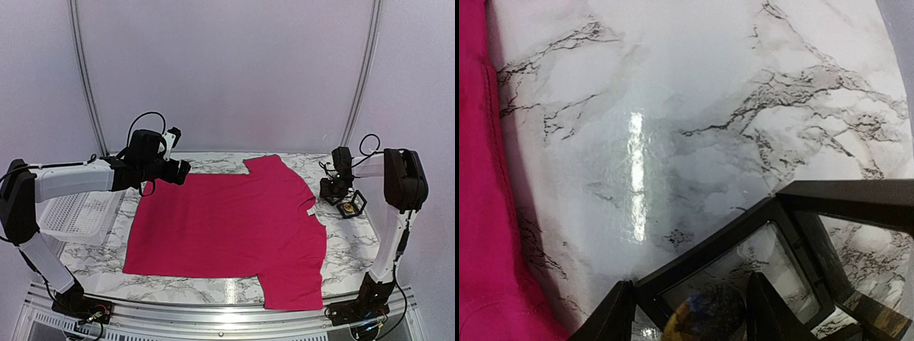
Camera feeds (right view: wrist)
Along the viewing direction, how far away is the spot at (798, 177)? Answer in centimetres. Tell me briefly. From where the picture was taken, the spot at (798, 177) is about 9.9 centimetres away.
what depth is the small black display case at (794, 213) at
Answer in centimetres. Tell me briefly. The small black display case at (794, 213) is at a depth of 9.2 centimetres.
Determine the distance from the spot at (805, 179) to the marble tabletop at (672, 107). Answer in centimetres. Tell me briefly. The 3D distance between the spot at (805, 179) and the marble tabletop at (672, 107) comes to 6.6 centimetres.
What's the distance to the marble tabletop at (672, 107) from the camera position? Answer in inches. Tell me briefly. The depth of the marble tabletop at (672, 107) is 3.9 inches.
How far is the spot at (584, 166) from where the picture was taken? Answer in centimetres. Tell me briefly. Seen from the camera, the spot at (584, 166) lies at a depth of 9.7 centimetres.
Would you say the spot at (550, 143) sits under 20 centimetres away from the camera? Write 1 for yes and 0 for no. 1
